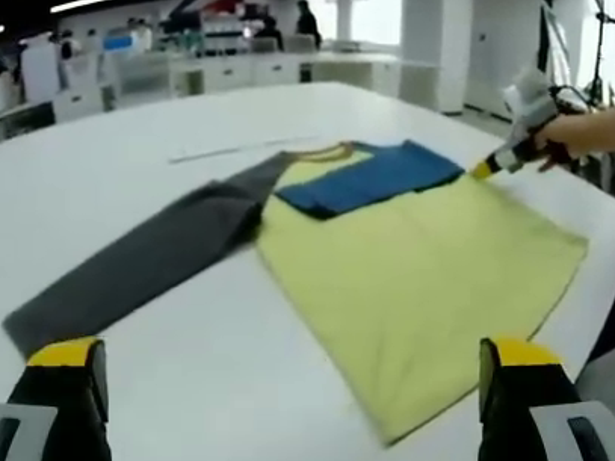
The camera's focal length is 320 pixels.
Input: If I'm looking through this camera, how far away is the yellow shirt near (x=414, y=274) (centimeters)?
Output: 28.7 centimeters
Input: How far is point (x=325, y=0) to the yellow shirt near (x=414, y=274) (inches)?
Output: 278.3 inches
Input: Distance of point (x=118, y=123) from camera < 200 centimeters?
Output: yes
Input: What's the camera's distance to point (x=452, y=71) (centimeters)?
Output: 377.8 centimeters
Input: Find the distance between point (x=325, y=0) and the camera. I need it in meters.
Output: 5.460 meters
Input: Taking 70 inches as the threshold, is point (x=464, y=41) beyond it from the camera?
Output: yes
